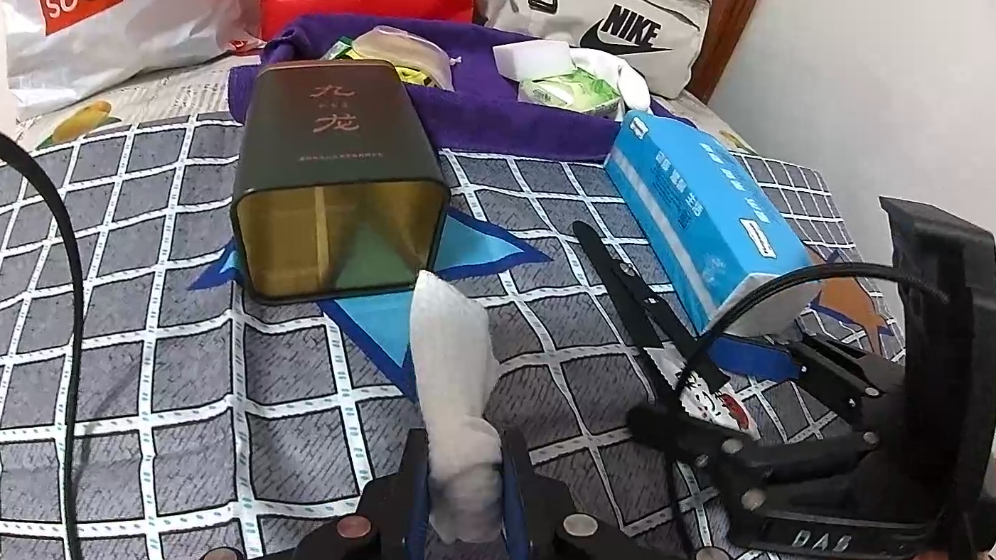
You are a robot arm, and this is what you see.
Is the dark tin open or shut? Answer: open
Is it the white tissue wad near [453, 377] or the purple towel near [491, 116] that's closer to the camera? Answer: The white tissue wad, it seems.
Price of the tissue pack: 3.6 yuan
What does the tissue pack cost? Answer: The tissue pack costs 3.6 yuan.
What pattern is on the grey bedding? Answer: white grid lines
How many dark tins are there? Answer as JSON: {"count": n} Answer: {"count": 1}
